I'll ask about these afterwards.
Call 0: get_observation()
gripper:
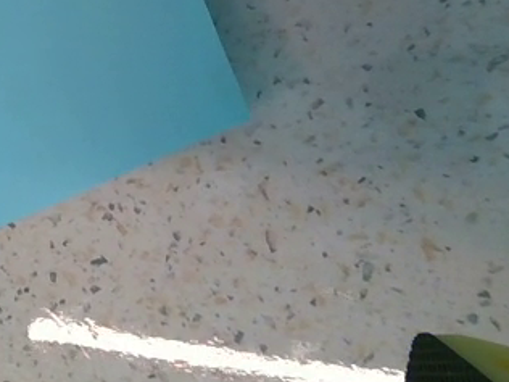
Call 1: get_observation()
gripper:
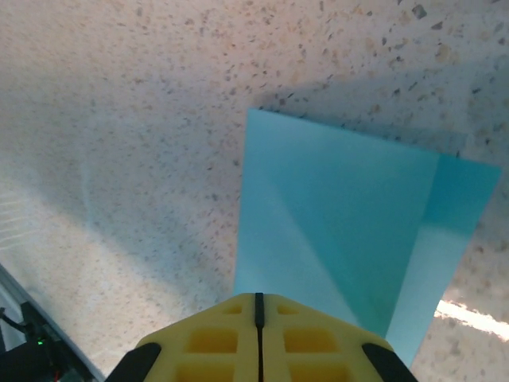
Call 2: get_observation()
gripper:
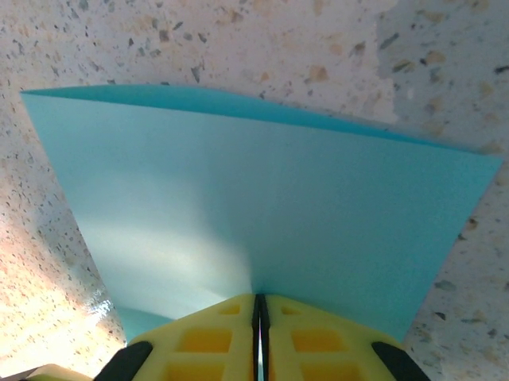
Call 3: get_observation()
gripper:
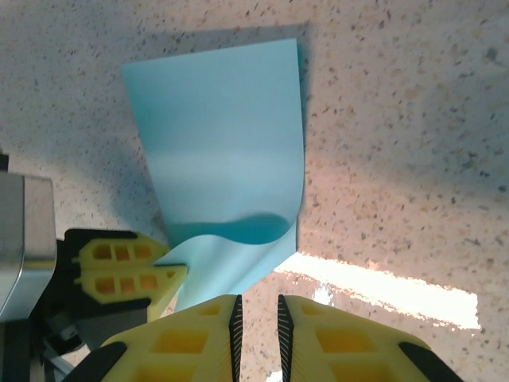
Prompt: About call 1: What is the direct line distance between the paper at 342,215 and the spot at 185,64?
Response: 4.6 inches

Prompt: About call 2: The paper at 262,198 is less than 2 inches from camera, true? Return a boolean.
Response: false

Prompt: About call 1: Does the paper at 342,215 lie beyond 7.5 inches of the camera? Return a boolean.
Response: false

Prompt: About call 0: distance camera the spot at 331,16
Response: 6.7 inches

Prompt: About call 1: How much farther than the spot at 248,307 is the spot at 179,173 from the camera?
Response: 4.4 inches

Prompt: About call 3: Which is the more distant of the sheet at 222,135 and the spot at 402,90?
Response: the sheet at 222,135

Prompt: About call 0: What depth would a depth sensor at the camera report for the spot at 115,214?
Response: 7.5 inches

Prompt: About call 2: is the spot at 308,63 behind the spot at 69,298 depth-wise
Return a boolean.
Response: false

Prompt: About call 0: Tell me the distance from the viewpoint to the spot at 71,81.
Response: 6.9 inches

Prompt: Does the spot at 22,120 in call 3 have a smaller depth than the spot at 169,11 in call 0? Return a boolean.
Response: false

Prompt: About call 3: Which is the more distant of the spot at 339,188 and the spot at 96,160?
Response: the spot at 96,160

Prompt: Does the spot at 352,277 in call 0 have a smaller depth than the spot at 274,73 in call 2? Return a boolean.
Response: false

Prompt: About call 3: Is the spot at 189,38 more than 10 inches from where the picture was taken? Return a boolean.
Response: false

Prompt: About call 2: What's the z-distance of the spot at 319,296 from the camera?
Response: 3.2 inches

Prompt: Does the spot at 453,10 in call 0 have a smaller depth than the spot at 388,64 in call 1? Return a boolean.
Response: false

